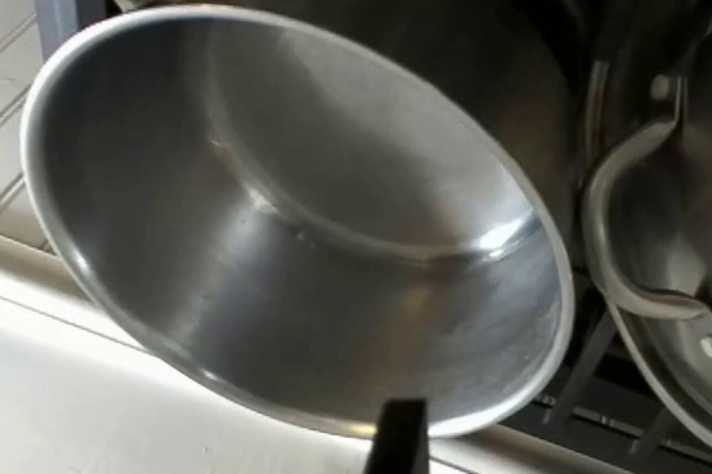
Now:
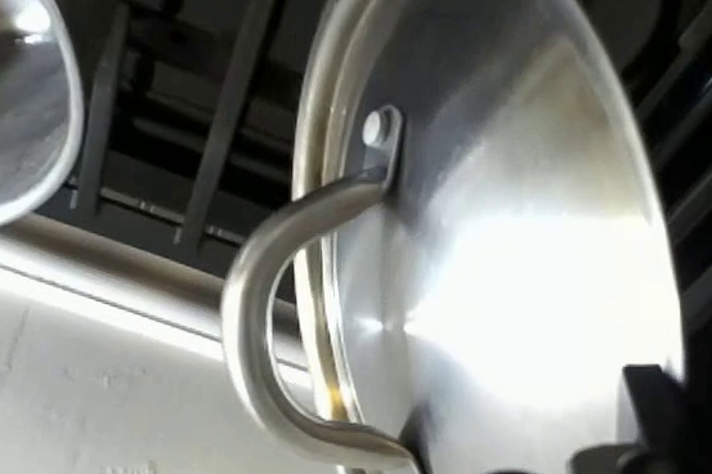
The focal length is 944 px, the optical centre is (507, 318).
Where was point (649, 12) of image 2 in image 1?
out of view
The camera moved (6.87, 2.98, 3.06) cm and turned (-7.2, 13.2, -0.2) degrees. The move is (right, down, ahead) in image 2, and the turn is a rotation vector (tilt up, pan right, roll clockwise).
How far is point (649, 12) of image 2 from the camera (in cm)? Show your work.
In image 1: out of view, so can't triangulate
Estimated depth ≈ 37.3 cm
